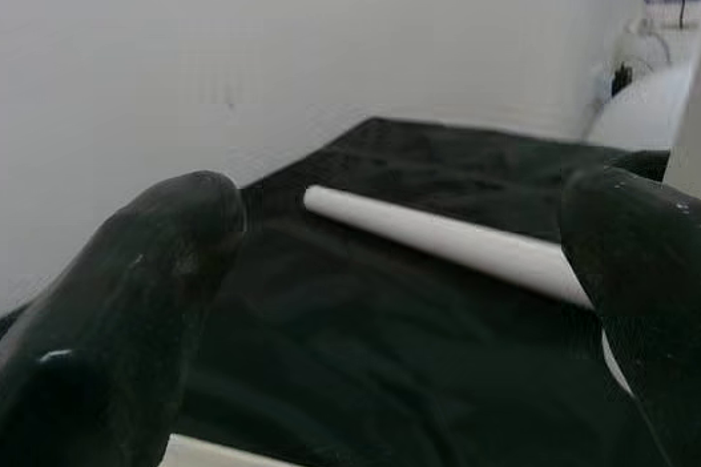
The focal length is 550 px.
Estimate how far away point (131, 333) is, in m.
0.06
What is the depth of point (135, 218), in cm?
7.6
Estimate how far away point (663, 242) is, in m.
0.07
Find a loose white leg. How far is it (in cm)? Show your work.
Pixel: (440, 236)
Endpoints: (446, 259), (459, 221)
Span in the image = √((459 − 446)² + (259 − 221)²) = 40 px
Physical span ≈ 3.5 cm
Depth = focal length × physical span / span in the image = 550 × 3.5 / 40 = 48.1 cm
